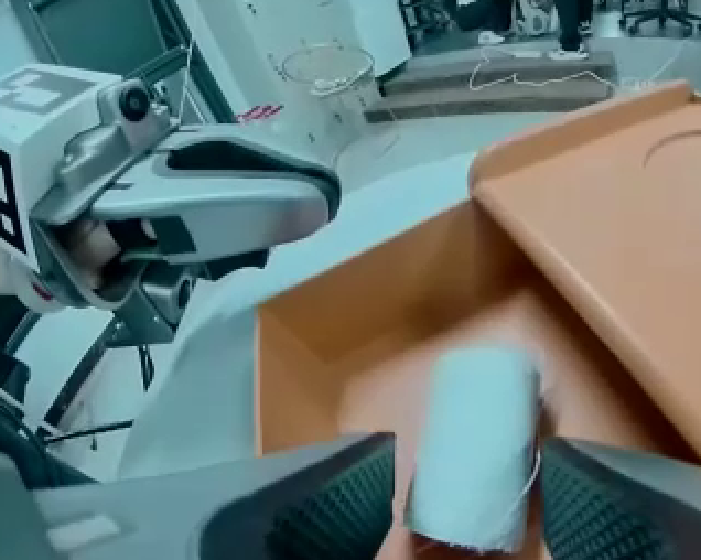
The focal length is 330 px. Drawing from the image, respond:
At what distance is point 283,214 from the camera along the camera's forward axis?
149mm

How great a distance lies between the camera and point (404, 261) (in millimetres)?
149

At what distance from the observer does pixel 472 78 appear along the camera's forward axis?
2.034m

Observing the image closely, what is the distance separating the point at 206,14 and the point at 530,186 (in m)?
2.721

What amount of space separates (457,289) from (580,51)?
2559mm

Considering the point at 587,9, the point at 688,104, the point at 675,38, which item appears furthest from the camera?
the point at 587,9

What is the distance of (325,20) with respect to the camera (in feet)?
6.983

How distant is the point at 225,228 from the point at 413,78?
9.241ft

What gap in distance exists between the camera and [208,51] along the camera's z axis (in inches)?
86.60

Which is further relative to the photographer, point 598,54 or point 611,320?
point 598,54

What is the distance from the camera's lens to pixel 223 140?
17.6 cm

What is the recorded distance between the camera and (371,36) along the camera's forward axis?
2412 mm

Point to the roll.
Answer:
(477, 446)

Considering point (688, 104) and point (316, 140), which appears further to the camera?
point (316, 140)

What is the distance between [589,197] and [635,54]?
2.596m

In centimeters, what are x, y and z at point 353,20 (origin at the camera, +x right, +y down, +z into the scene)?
(-10.2, -199.2, 227.1)

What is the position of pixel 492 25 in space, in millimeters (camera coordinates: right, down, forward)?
(992, -2081, 2117)

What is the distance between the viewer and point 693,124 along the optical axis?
0.090 metres
